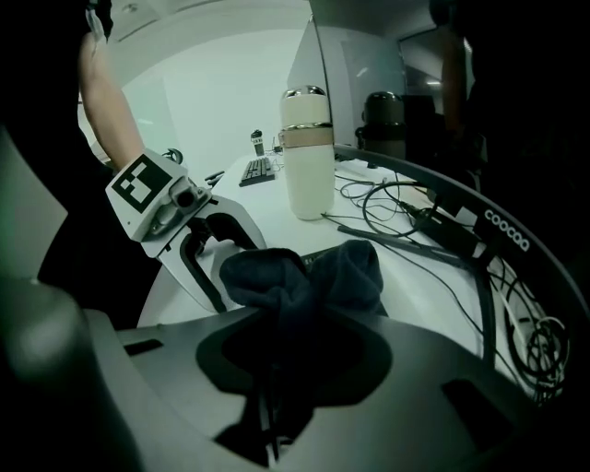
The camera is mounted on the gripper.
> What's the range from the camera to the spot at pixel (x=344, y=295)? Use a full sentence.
From the viewpoint of this photo, the spot at pixel (x=344, y=295) is 9 centimetres away.
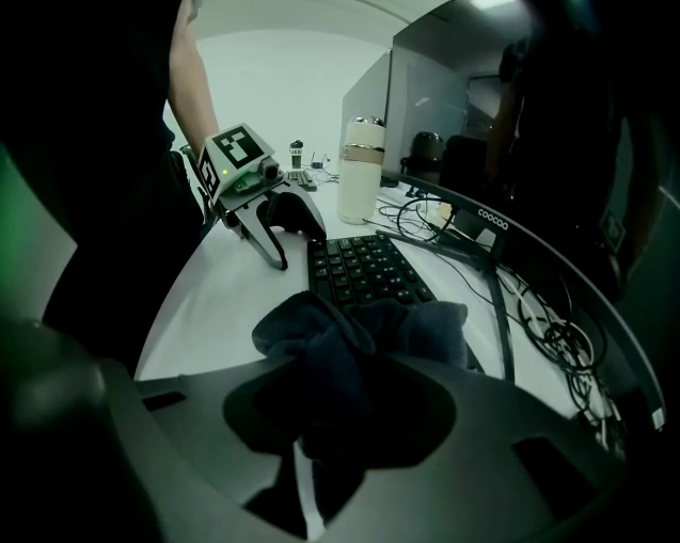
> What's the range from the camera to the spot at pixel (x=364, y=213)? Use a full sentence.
From the viewpoint of this photo, the spot at pixel (x=364, y=213) is 33 centimetres away.
